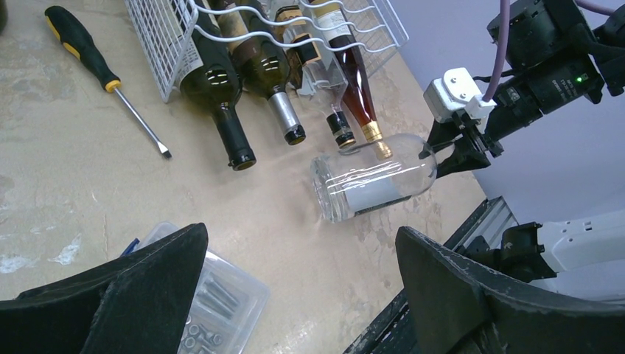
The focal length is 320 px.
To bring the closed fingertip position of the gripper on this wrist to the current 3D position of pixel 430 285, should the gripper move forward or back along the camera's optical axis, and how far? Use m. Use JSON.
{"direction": "back", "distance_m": 0.044}

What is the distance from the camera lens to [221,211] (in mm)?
385

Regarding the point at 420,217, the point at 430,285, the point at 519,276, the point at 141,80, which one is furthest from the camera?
the point at 420,217

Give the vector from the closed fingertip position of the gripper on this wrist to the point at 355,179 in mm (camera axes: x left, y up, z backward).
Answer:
(-56, 23, -249)

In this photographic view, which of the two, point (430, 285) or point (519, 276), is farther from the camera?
point (519, 276)

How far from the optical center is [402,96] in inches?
29.23

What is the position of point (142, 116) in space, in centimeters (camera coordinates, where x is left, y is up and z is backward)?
(20.7, 7.4, -37.5)

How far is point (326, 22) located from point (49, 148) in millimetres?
442

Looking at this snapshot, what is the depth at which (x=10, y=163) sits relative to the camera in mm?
288

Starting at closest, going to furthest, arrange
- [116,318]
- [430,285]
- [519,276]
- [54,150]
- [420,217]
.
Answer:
[116,318], [430,285], [54,150], [519,276], [420,217]

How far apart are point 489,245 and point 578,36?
50.0cm

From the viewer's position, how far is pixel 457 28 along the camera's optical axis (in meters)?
0.76

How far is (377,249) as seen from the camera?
506mm

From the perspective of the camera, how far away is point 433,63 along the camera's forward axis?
0.82 meters

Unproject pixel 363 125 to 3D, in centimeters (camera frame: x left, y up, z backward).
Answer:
(-8.2, 9.3, -55.5)

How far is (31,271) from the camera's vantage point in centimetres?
26.8

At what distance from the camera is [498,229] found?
0.74 m

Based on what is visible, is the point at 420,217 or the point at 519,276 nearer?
the point at 519,276

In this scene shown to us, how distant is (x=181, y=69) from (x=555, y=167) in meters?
0.79

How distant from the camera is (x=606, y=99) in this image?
24.45 inches

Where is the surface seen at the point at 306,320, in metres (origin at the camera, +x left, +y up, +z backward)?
(0.013, -0.175, -0.392)

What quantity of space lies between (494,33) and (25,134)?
48.2cm

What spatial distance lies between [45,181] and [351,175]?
316mm

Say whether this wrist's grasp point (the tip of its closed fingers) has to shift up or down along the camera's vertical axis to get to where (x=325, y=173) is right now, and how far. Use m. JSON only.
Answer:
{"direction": "up", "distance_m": 0.030}

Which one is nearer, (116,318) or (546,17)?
(116,318)

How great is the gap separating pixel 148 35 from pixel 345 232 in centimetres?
37.0

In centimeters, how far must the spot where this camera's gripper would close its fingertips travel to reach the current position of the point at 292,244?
28.4
